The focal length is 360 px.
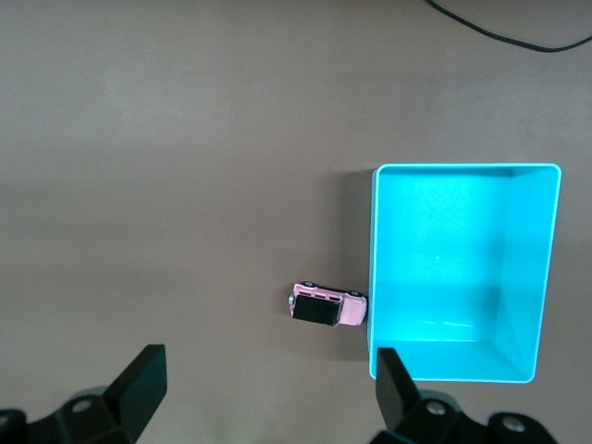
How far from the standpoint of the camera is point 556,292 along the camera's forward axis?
55.8 centimetres

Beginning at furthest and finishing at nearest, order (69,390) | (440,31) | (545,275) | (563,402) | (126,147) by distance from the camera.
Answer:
(69,390) > (563,402) > (126,147) > (440,31) > (545,275)

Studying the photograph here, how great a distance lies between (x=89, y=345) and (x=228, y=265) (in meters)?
0.295

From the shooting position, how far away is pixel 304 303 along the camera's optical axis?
0.537 m

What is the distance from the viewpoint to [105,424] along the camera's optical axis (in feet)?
0.327

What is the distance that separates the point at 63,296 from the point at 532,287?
732 millimetres

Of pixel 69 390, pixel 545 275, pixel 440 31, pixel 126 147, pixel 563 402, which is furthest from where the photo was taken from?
pixel 69 390

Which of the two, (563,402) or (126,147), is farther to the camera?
(563,402)

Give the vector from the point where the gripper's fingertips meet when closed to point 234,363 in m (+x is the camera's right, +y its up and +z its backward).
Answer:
(-0.098, -0.179, -0.445)

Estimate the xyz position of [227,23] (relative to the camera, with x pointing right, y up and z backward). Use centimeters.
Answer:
(-10.2, 28.7, -50.9)

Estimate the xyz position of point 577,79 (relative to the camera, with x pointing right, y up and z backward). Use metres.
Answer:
(0.391, 0.202, -0.497)

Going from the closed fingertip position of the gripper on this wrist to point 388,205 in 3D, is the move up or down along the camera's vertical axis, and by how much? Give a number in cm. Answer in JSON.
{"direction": "up", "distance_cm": 8.7}

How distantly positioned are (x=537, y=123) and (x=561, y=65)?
8.1 cm

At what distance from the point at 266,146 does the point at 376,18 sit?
0.236 m

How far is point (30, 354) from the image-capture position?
629 millimetres

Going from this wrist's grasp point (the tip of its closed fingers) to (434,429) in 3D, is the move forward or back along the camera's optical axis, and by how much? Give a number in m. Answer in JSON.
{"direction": "back", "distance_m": 0.068}

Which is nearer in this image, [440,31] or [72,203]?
[440,31]

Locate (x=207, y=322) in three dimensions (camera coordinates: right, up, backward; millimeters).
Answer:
(-152, -165, -597)

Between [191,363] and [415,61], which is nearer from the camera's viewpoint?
[415,61]

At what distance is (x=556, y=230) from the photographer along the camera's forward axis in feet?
1.770

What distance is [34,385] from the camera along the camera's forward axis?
2.100 ft

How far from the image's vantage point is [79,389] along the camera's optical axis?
637mm

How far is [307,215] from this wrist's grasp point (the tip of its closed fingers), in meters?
0.398

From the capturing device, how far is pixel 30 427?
0.104 metres

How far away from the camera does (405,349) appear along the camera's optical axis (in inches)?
22.21

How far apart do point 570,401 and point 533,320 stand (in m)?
0.232

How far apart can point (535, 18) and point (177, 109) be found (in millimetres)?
520
